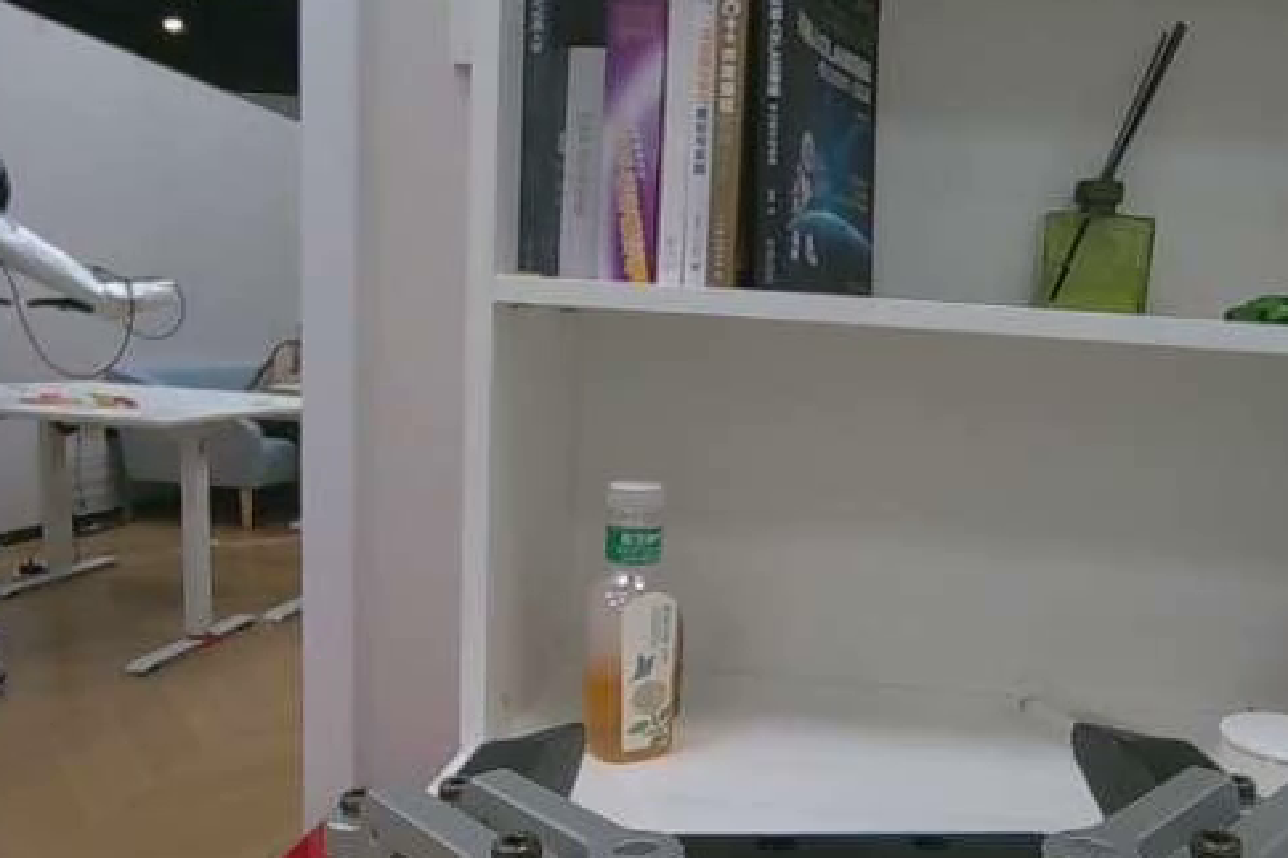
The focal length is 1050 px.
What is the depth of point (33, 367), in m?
4.115
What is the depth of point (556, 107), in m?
0.726
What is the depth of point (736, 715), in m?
0.845
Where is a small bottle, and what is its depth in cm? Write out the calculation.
Location: (633, 614)
Edge pixels: (632, 482), (632, 761)
Apparent size = 761 − 482 = 279 px
True size ≈ 19.7 cm
Distance from the camera = focal length × true size ÷ apparent size = 1050 × 19.7 ÷ 279 = 74.1 cm
